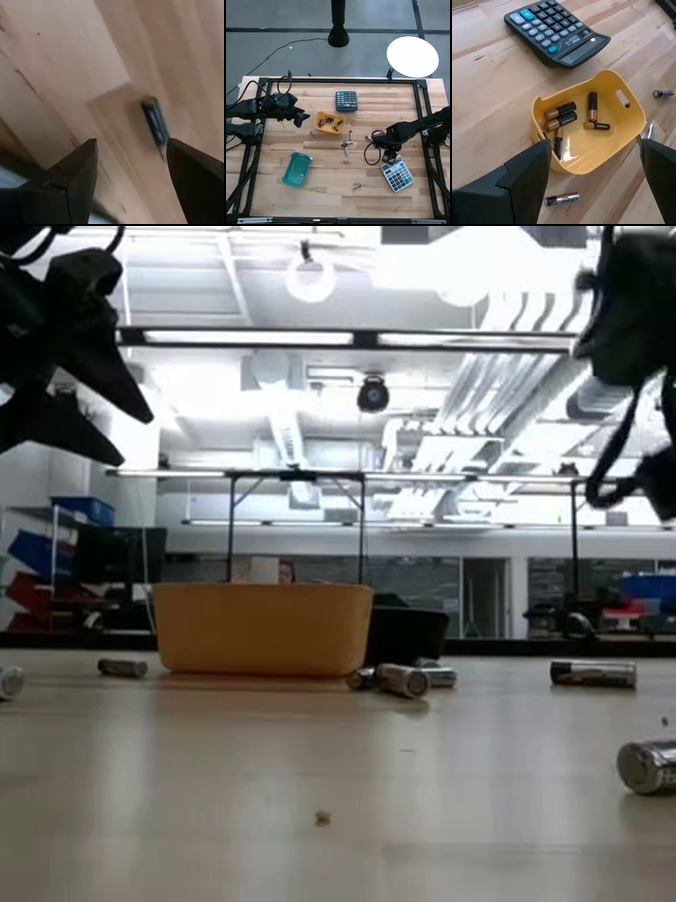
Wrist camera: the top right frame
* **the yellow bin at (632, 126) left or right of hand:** right
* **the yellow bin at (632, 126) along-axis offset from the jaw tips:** 18 cm
